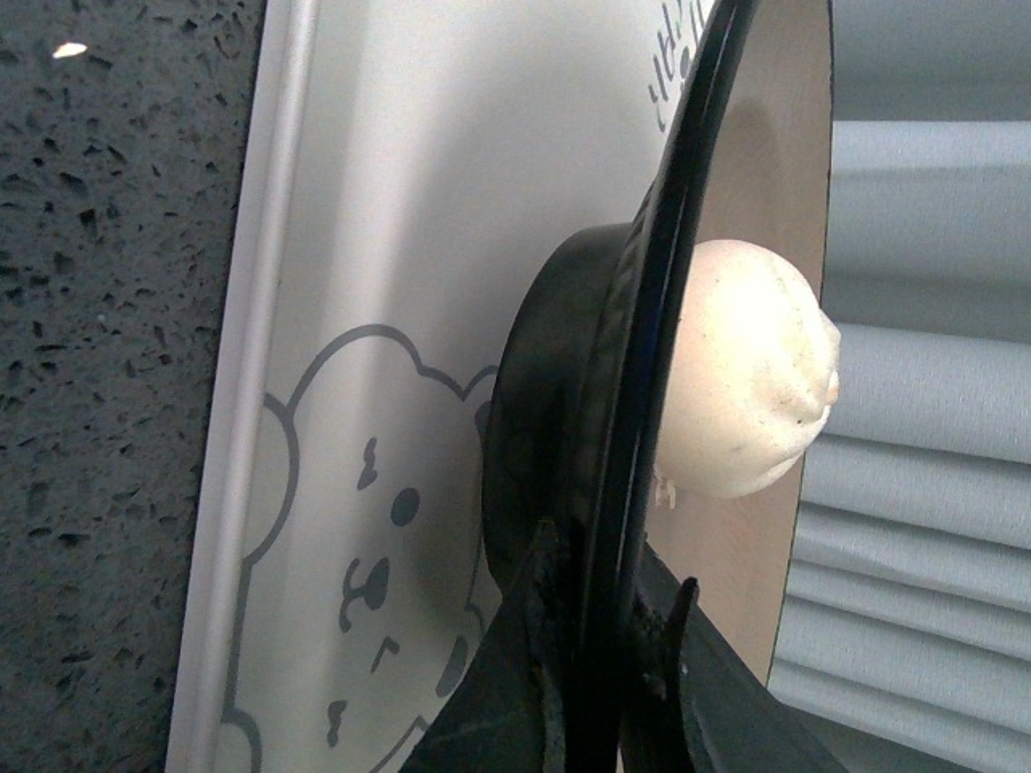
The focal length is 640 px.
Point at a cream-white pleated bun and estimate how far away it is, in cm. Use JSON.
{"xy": [753, 377], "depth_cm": 12.3}
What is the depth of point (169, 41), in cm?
8.5
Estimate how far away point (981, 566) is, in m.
0.29
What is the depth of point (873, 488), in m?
0.32
